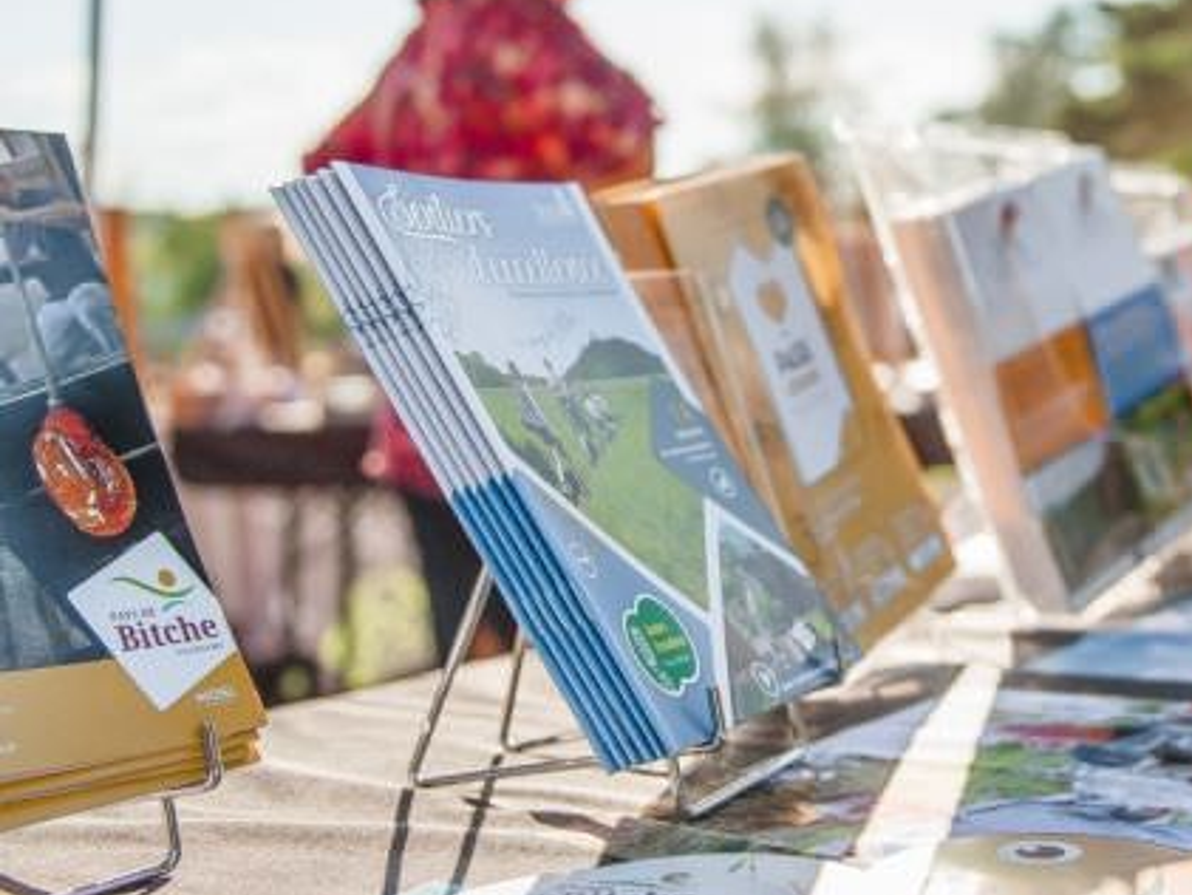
The spot at pixel (601, 117) is how far from the camera? [m]
1.79
For the brochure with heart icon at pixel (797, 378) and the brochure with landscape photo at pixel (570, 454), whose distance to the camera is larger?
brochure with heart icon
Based on this photo, what's the distance between the brochure with landscape photo at pixel (570, 454) and the spot at pixel (791, 329)? [m]
0.33
What distance separates the spot at pixel (791, 329) from the camera? [m]
1.50
With the spot at pixel (471, 460) as zero, what's the depth of the spot at pixel (763, 392)? [m]
0.29
distance from the spot at pixel (601, 117) to the brochure with heart icon at pixel (797, 378)? [m]
0.37
Give an estimate of the distance between the spot at pixel (763, 392) and the spot at pixel (471, 460). [m]
0.32
